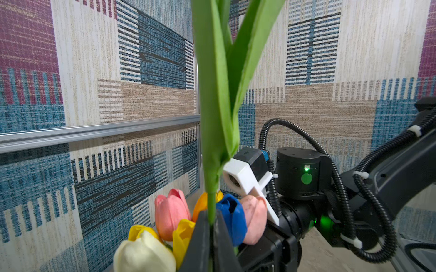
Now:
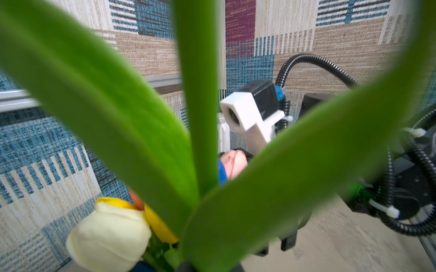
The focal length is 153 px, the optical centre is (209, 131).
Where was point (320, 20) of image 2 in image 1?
[288, 81]
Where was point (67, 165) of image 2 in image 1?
[53, 207]
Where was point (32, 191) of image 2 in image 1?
[8, 239]
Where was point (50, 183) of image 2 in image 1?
[29, 229]
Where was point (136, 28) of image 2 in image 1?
[139, 79]
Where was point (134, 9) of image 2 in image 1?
[139, 65]
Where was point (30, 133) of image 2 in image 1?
[24, 173]
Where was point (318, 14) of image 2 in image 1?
[286, 76]
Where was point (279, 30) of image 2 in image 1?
[258, 85]
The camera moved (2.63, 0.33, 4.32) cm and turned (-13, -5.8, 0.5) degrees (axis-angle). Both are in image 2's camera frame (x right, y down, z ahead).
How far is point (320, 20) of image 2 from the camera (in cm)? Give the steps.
Same point in image 1: (288, 81)
Lens distortion: small, but non-square pixels can throw off triangulation
Depth ≈ 48.4 cm
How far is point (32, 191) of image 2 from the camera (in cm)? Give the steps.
Same point in image 1: (8, 239)
Lens distortion: small, but non-square pixels can throw off triangulation
Depth ≈ 33.3 cm
